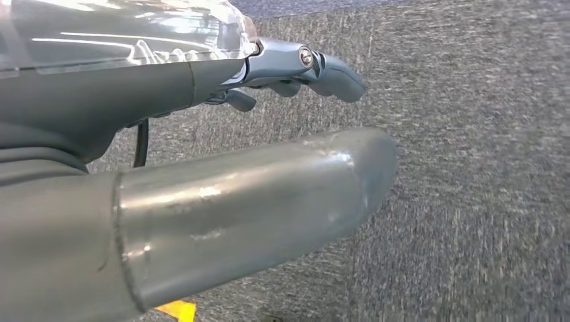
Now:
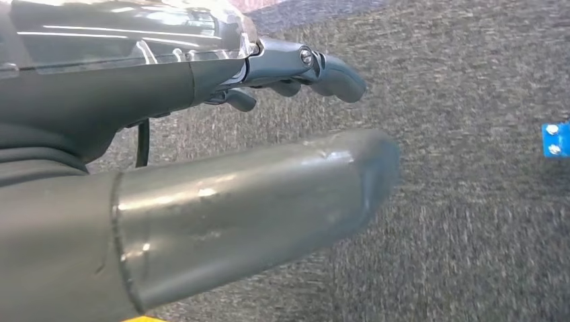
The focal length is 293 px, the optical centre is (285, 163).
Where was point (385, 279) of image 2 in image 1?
[408, 279]
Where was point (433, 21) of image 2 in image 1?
[494, 18]
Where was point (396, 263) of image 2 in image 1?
[422, 264]
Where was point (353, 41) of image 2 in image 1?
[403, 31]
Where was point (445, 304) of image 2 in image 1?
[471, 312]
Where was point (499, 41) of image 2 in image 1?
[566, 45]
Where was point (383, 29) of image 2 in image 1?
[437, 21]
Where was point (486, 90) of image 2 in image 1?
[543, 95]
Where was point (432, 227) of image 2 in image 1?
[465, 231]
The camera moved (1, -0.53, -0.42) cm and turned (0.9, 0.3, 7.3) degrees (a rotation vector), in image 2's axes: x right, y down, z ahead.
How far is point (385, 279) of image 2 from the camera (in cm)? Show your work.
Same point in image 1: (408, 279)
Lens distortion: small
Without the rotation = (408, 279) rotated by (-0.9, -0.3, -7.3) degrees = (421, 267)
Shift in x = 421 − 385 = 36 px
Pixels from centre = 421 − 285 = 136 px
Depth = (focal length × move right − pixels from centre × move ahead) ÷ shift = (293 × 1 − 136 × (-0.42)) ÷ 36 = (293 − (-57.12)) ÷ 36 = 350.12 ÷ 36 = 9.7 cm
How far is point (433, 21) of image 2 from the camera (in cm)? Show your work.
Same point in image 1: (494, 18)
Lens distortion: small
Without the rotation = (494, 18) rotated by (-0.9, -0.3, -7.3) degrees = (470, -1)
Shift in x = 470 − 433 = 37 px
Pixels from centre = 470 − 285 = 185 px
Depth = (focal length × move right − pixels from centre × move ahead) ÷ shift = (293 × 1 − 185 × (-0.42)) ÷ 37 = (293 − (-77.7)) ÷ 37 = 370.7 ÷ 37 = 10.0 cm
